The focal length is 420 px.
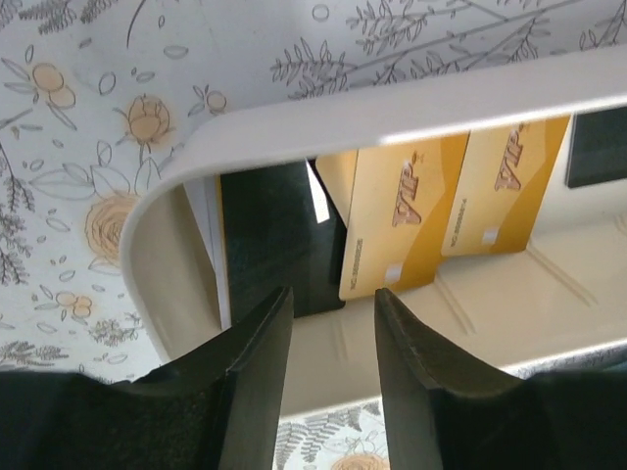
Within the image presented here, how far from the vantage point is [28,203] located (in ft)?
0.634

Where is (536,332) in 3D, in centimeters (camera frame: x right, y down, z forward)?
(9.1, 4.0, 16.6)

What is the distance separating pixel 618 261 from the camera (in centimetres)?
19.3

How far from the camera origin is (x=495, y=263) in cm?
20.9

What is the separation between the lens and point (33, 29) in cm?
16.2

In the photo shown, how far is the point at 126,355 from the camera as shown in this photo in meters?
0.238

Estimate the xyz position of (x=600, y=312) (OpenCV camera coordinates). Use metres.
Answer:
(0.120, 0.033, 0.167)

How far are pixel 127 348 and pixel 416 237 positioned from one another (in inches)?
6.59

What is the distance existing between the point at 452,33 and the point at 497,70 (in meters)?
0.025

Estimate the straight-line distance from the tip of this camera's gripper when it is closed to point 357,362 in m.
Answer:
0.041

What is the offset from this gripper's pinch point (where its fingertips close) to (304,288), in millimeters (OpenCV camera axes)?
(-11, 3, 37)

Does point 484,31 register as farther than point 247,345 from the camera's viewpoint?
Yes

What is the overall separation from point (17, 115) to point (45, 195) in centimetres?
3.5

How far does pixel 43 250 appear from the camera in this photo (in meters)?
0.205

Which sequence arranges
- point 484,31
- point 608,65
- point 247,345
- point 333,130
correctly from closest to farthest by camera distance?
point 247,345
point 333,130
point 608,65
point 484,31

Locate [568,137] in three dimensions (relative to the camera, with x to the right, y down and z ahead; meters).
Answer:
(0.125, -0.048, 0.197)

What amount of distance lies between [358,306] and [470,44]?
0.127 meters

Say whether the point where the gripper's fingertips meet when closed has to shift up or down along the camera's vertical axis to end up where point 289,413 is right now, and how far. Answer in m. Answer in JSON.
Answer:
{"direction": "down", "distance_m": 0.046}

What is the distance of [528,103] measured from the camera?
0.381 feet

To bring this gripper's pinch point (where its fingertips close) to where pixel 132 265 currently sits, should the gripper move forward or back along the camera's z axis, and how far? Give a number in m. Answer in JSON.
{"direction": "back", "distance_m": 0.027}

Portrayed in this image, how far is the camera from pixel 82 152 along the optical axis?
0.185 m

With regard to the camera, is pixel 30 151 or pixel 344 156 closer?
pixel 344 156

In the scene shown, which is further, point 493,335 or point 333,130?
point 493,335

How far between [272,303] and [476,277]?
0.123 meters

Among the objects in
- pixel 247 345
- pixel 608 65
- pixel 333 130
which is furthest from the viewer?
pixel 608 65

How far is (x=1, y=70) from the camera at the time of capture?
0.551ft

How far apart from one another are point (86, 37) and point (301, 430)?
9.85 inches
